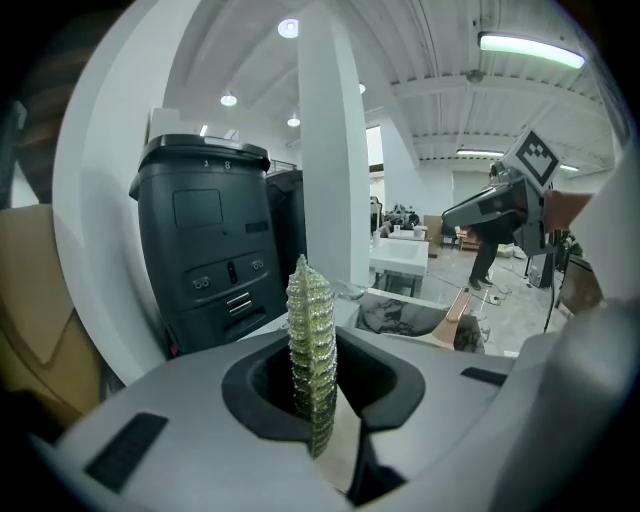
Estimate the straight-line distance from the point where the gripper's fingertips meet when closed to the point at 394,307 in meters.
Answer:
0.365

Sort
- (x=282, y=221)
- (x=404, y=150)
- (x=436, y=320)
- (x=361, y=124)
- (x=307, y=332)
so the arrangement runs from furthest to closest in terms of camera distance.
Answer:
(x=404, y=150) → (x=282, y=221) → (x=361, y=124) → (x=436, y=320) → (x=307, y=332)

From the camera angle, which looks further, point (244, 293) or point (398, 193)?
point (398, 193)

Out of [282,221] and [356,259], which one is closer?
[356,259]

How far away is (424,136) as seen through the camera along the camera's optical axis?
269.5cm

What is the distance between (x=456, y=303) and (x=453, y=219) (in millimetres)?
277

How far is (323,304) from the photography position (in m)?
0.076

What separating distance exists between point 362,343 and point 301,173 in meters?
0.980

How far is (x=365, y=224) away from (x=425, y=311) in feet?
1.441

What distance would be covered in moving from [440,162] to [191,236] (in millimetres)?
6304

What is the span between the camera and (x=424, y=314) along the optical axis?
1.110ft

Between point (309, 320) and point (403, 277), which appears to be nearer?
point (309, 320)

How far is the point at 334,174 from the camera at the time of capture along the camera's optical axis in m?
0.557

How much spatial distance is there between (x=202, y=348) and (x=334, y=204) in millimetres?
786

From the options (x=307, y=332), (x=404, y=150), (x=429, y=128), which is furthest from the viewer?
(x=404, y=150)

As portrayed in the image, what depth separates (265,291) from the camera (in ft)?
2.198

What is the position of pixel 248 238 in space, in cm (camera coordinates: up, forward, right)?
(6.0, 58.1, -28.2)

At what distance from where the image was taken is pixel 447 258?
3135mm

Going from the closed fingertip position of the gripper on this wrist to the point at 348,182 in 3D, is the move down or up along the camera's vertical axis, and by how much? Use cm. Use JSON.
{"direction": "up", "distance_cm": 31.6}

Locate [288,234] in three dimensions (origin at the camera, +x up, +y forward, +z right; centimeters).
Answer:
(12.4, 98.6, -19.6)

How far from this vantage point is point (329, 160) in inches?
21.87

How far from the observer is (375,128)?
4385 millimetres

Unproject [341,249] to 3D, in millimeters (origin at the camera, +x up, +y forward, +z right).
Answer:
(15, 616, 96)

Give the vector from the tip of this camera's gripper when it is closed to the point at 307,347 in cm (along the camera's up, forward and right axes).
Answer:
(0.4, -3.9, -1.3)

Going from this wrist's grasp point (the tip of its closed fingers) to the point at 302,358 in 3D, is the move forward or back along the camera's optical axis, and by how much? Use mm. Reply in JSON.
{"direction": "back", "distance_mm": 38}

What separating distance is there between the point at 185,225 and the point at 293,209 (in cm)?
63.3

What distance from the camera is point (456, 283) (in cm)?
197.9
